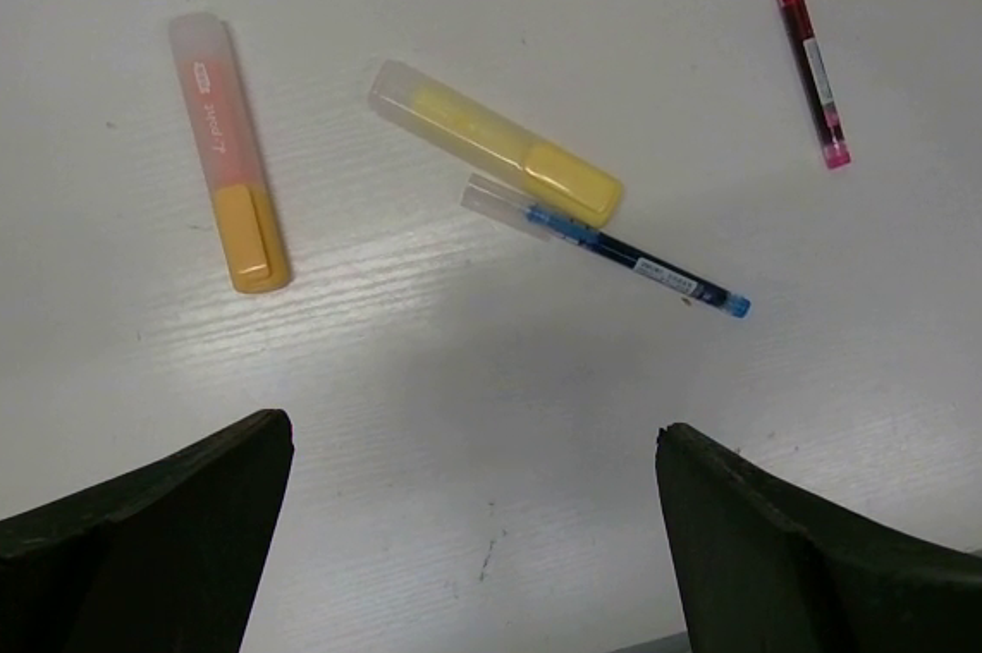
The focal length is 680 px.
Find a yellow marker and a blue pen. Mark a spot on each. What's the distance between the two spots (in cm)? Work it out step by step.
Yellow marker: pixel (415, 100), depth: about 29.0 cm
Blue pen: pixel (487, 198), depth: about 30.3 cm
Offset across the image: about 5.0 cm
Depth offset = 30.3 - 29.0 = 1.3 cm
Straight-line distance = sqrt(offset across the image^2 + depth offset^2) = sqrt(5.0^2 + 1.3^2) = 5.2 cm
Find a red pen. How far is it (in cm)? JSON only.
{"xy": [834, 150], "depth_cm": 30.9}
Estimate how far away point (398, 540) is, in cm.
31.8
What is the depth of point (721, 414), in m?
0.322
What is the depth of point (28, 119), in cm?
28.9
